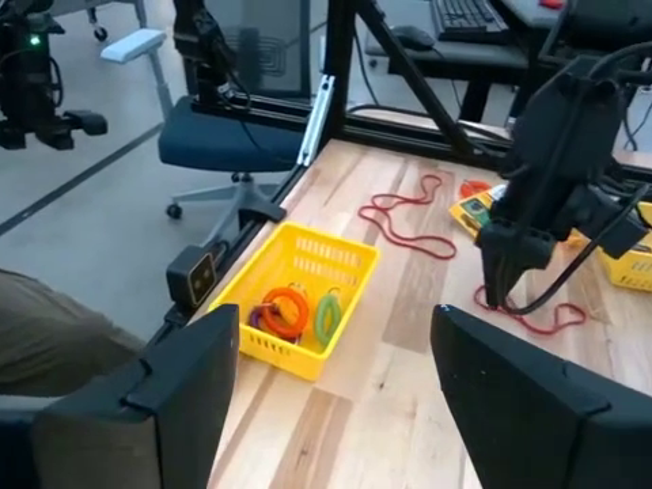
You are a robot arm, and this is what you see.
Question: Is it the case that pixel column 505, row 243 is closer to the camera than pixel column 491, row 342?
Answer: No.

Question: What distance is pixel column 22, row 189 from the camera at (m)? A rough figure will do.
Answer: The range from the camera to pixel column 22, row 189 is 2.04 metres.

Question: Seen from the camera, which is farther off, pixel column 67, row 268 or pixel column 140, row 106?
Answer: Between pixel column 67, row 268 and pixel column 140, row 106, the one lying at greater depth is pixel column 140, row 106.

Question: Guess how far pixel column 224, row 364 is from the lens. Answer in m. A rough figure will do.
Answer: Looking through the camera, pixel column 224, row 364 is about 0.09 metres away.

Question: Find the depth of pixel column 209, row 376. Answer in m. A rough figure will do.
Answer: Pixel column 209, row 376 sits 0.08 metres from the camera.

